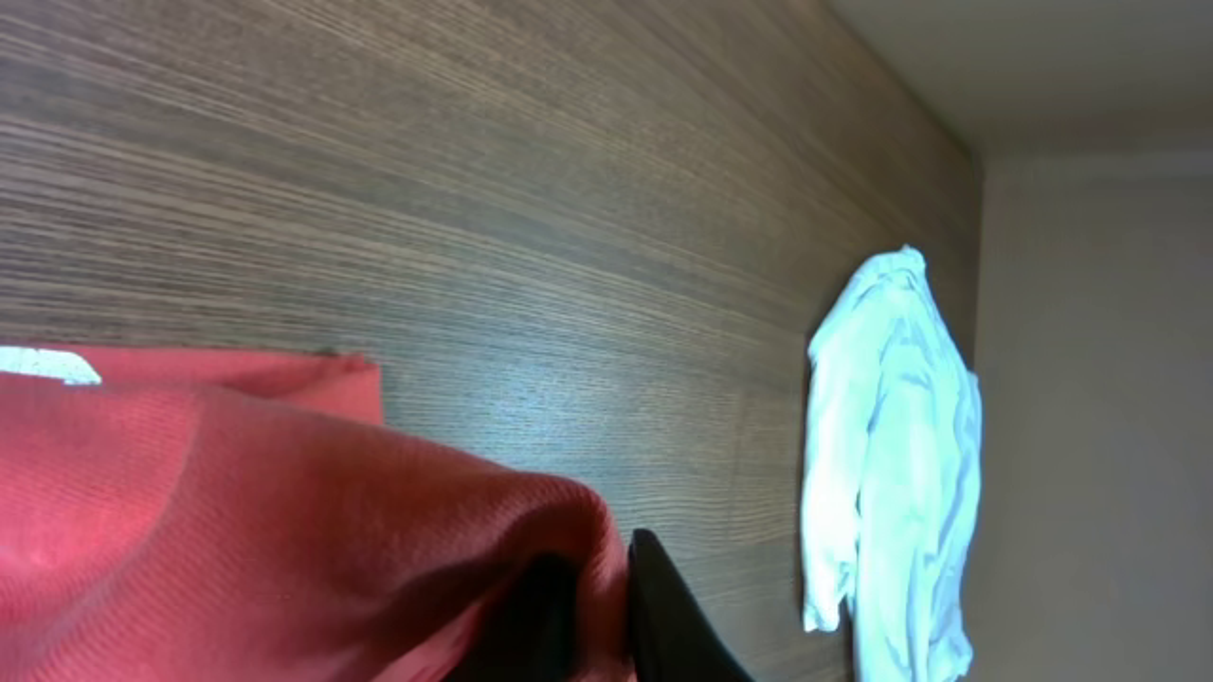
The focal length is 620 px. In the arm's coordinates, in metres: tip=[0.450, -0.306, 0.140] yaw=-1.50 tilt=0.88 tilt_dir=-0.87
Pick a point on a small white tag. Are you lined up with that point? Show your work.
Small white tag: pixel (61, 366)
Where the gripper would land if lowered vertically: (288, 445)
Gap right in the picture ≈ -0.057 m
Gap up in the picture ≈ 0.027 m
Picture right, in the arm's axes = (cos(yaw), sin(yaw)) = (cos(-1.50), sin(-1.50)) = (0.071, -0.997)
Picture up, in the arm's axes = (-sin(yaw), cos(yaw)) = (0.997, 0.071)
Move = gap right · picture right + gap up · picture up = -0.057 · (0.071, -0.997) + 0.027 · (0.997, 0.071) = (0.023, 0.059) m
New position = tip + move = (0.450, -0.306) + (0.023, 0.059) = (0.473, -0.247) m
Length of the move = √(0.023² + 0.059²) = 0.063 m
Lined up (within 0.02 m)? 0.063 ≥ 0.02, so no
